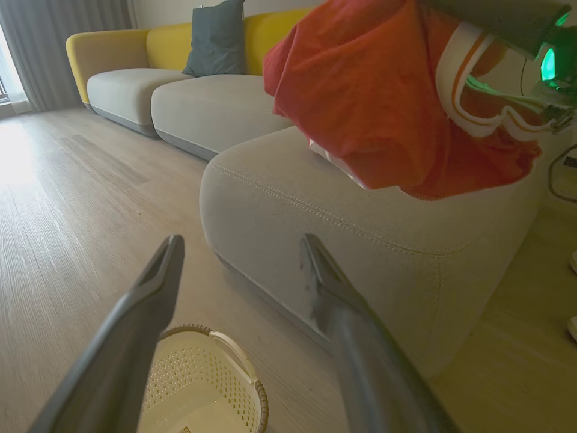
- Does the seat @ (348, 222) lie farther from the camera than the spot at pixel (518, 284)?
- No.
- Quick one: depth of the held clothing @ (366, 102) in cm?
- Maybe 20.5 centimeters.
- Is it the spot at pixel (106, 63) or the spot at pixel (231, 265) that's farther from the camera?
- I'd go with the spot at pixel (106, 63).
